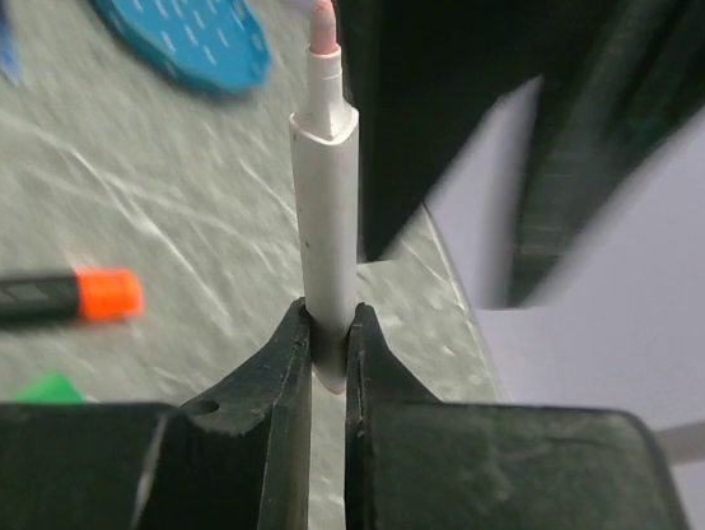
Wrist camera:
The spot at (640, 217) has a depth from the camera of 58.2 cm.
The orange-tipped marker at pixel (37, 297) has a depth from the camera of 24.8 cm.
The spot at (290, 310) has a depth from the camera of 13.4 cm.
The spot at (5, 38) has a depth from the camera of 31.5 cm.
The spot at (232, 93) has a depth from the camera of 48.5 cm.
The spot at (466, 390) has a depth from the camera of 57.5 cm.
